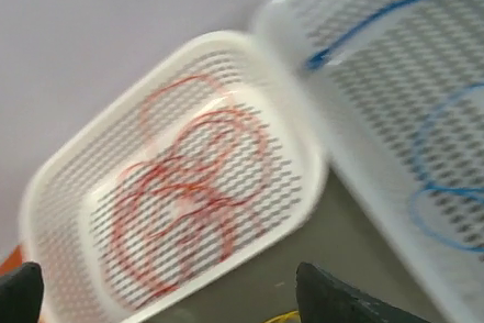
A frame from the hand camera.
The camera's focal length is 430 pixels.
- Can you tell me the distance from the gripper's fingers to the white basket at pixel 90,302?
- 410 mm
